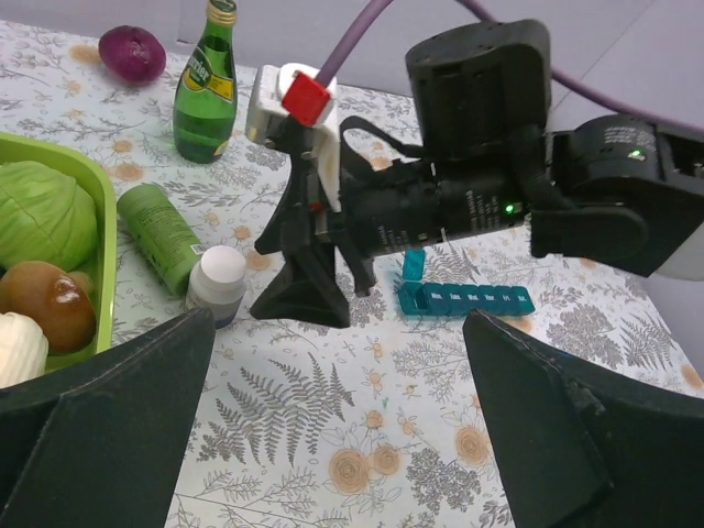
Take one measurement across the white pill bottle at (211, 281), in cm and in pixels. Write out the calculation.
Actual span ≈ 4.8 cm
Endpoints: (191, 274), (244, 295)
Apparent span = sqrt((244 - 191)^2 + (295 - 274)^2) = 57 px
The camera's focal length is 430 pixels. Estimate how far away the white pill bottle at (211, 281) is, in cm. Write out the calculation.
Depth = focal length * actual span / apparent span = 430 * 4.8 / 57 = 36.2 cm
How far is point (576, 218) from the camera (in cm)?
21.8
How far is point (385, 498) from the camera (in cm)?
40.1
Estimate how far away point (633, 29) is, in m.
0.809
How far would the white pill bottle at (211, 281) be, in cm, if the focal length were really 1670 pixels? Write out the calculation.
Depth = focal length * actual span / apparent span = 1670 * 4.8 / 57 = 140.6 cm
